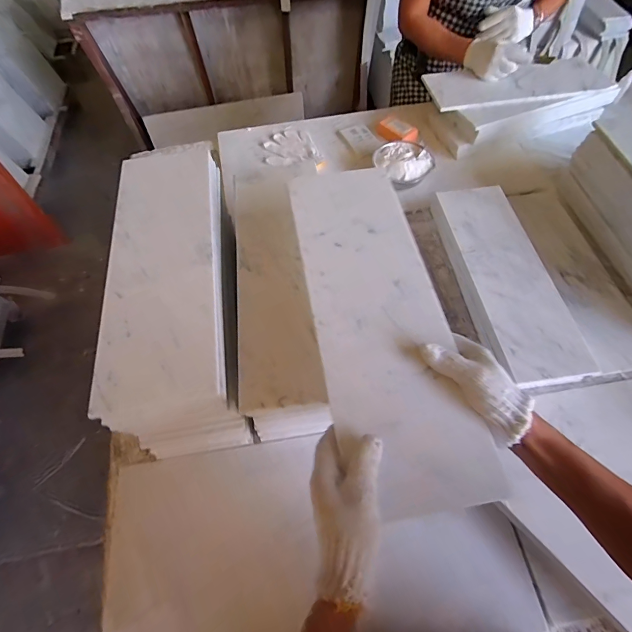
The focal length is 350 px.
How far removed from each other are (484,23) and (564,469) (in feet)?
3.821

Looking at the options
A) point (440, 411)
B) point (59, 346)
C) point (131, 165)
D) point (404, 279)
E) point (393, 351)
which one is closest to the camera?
point (440, 411)

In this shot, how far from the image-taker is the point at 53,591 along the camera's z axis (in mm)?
1250

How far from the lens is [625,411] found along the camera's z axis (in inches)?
24.54

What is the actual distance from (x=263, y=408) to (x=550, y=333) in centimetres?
52.3

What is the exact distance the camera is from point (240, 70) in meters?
1.723

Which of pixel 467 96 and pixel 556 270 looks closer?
pixel 556 270

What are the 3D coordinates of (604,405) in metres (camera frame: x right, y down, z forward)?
(0.508, 0.158, 0.623)

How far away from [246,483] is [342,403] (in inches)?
13.48

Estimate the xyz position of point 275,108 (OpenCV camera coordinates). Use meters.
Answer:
(-0.205, -1.053, 1.790)

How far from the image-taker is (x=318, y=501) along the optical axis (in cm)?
31.4

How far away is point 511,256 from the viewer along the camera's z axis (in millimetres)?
705

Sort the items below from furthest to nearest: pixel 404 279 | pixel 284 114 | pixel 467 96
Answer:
pixel 284 114 → pixel 467 96 → pixel 404 279

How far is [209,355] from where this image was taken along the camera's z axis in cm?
44.6

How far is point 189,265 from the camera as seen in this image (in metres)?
0.517

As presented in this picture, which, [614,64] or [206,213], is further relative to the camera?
[614,64]

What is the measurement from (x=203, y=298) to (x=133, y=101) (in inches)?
71.50

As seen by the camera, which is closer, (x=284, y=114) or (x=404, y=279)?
(x=404, y=279)

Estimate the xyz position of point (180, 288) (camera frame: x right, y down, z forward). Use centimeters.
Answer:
(-19.0, -3.8, 49.8)

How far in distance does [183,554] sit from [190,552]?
0.011m

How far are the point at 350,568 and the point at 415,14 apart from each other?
1.286 meters

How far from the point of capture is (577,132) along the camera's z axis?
0.946 metres

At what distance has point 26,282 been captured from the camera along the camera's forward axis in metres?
1.660
